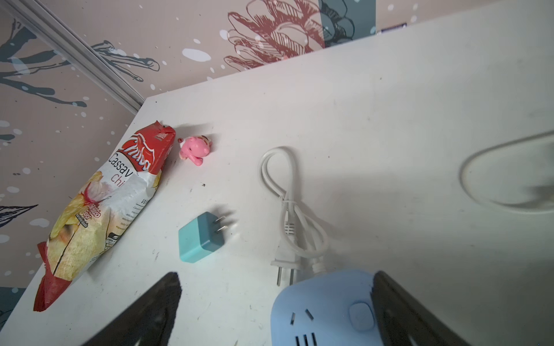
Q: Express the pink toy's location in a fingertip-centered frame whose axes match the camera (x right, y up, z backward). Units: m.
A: -0.127, 0.085, -0.213
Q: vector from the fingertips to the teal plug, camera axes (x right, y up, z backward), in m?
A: -0.087, -0.022, -0.132
